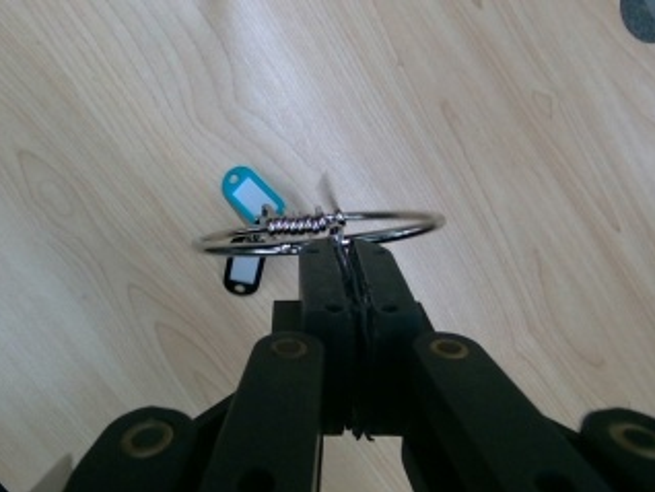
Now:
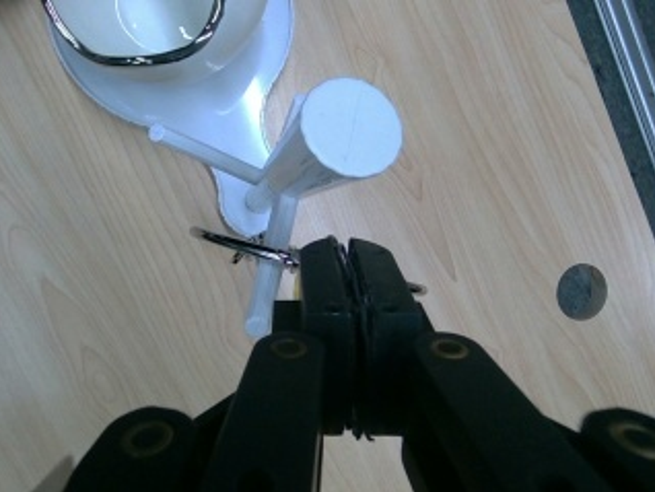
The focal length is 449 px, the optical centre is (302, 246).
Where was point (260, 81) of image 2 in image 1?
out of view
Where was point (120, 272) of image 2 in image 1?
[45, 49]
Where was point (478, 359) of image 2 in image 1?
on the gripper
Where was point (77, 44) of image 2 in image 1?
out of view
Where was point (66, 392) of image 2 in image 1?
[11, 211]
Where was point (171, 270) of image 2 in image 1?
[110, 38]
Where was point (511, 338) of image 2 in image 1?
[567, 77]
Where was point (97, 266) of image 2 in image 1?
[15, 44]
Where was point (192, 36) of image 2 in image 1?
out of view
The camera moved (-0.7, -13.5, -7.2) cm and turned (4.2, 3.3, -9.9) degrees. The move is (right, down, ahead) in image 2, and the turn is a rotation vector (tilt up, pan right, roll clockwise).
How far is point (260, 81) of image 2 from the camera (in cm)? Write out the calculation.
In image 1: out of view, so can't triangulate
Estimated depth ≈ 32.9 cm
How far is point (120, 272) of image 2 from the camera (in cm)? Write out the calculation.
In image 1: (45, 49)
Lens distortion: small
With the camera's turn undone = (45, 49) rotated by (-4.2, -3.3, 9.9) degrees = (54, 38)
Parallax in y = 38 - 272 = -234 px
Pixels from centre = 38 - 246 = -208 px
Depth = (focal length × move down - pixels from centre × move ahead) / parallax = (449 × (-13.5) - (-208) × (-7.2)) / (-234) = (-6061.5 - 1497.6) / (-234) = -7559.1 / (-234) = 32.3 cm
